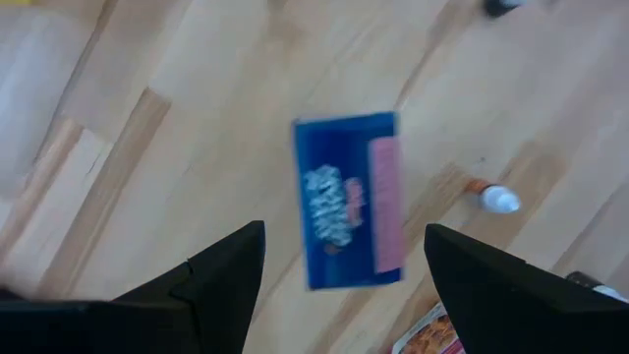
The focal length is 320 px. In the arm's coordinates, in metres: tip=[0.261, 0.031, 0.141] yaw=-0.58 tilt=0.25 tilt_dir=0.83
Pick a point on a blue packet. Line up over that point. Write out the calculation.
Blue packet: at (350, 201)
Going straight down, the gripper lands at: (341, 224)
Gap right in the image ≈ 0.003 m
Gap up in the image ≈ 0.009 m
Image right, in the arm's axes = (cos(yaw), sin(yaw)) = (cos(-0.58), sin(-0.58)) = (0.836, -0.548)
Image up, in the arm's axes = (-sin(yaw), cos(yaw)) = (0.548, 0.836)
Move = gap right × image right + gap up × image up = 0.003 × (0.836, -0.548) + 0.009 × (0.548, 0.836) = (0.007, 0.006) m
Target = tip + move = (0.261, 0.031) + (0.007, 0.006) = (0.268, 0.037) m
Length of the move = √(0.007² + 0.006²) = 0.009 m
Lined up before moving (within 0.02 m)? 0.009 < 0.02, so yes
